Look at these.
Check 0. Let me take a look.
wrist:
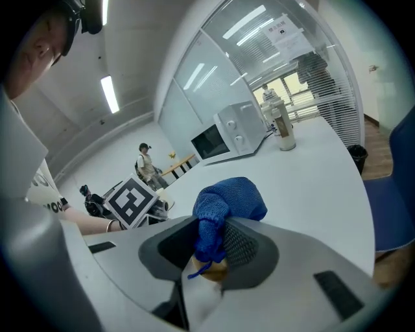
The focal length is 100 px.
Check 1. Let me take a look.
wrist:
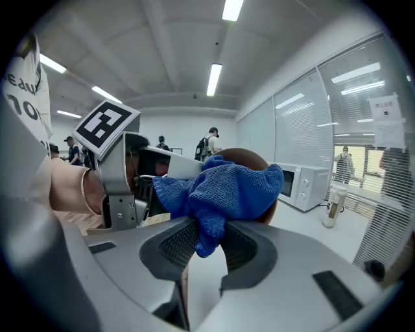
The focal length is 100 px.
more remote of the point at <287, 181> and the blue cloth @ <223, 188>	the point at <287, 181>
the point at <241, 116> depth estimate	119.5 inches
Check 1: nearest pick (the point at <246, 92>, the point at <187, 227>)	the point at <187, 227>
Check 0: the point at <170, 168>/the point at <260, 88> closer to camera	the point at <260, 88>
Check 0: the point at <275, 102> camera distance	9.7 inches
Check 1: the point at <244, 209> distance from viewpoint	3.6 inches
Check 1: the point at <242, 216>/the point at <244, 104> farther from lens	the point at <244, 104>
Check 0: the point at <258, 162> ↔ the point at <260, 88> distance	41.1 inches
